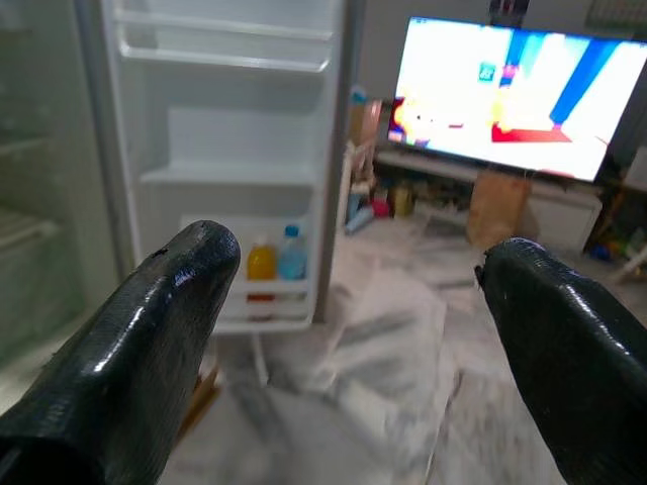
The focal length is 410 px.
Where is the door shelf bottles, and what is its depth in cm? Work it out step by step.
Position in the image: (261, 263)
Edge pixels: (261, 245), (261, 280)
Size in pixels = 280 - 245 = 35 px
Real size ~ 7.4 cm
Depth = focal length * real size / size in pixels = 410 * 7.4 / 35 = 86.7 cm
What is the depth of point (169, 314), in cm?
6.6
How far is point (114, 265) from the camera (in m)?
0.87
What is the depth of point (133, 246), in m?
0.78
